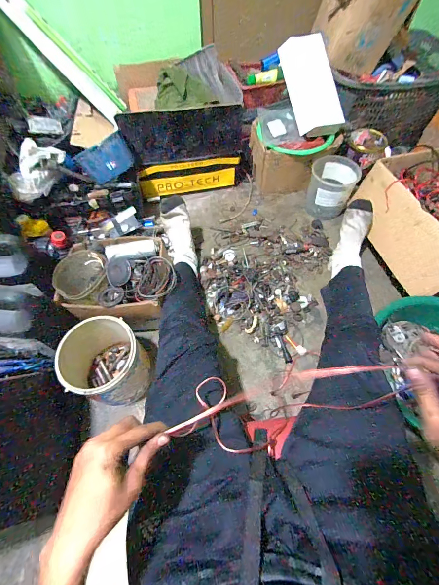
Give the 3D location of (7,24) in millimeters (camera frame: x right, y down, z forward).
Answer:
(-700, -886, 939)

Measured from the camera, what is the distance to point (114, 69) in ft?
3.528

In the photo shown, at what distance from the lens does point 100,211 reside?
3.161ft

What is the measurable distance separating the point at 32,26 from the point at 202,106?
547 millimetres

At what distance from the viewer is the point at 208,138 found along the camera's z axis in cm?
109.0

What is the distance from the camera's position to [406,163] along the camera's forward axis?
3.133 ft

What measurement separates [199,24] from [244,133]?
0.439 m

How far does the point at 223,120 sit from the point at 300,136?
294mm

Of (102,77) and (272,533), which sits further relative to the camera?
(102,77)

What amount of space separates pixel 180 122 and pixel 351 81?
0.655 metres

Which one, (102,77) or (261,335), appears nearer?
(261,335)

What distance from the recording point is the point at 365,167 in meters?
1.094

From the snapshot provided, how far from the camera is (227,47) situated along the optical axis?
115.4cm

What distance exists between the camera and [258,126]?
1.072 metres

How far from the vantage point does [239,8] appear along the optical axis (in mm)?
1089

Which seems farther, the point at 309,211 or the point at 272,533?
the point at 309,211

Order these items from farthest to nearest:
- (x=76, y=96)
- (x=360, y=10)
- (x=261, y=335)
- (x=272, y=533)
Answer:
1. (x=76, y=96)
2. (x=360, y=10)
3. (x=261, y=335)
4. (x=272, y=533)

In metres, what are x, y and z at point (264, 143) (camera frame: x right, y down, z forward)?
(0.167, -0.551, 1.053)

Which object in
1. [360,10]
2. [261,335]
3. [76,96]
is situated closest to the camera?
[261,335]

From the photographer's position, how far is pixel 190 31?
43.16 inches

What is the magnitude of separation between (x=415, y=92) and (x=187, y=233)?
1.107 m

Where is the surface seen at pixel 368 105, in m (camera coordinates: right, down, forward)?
(0.570, -0.716, 1.086)

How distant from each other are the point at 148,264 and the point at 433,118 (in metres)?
1.288
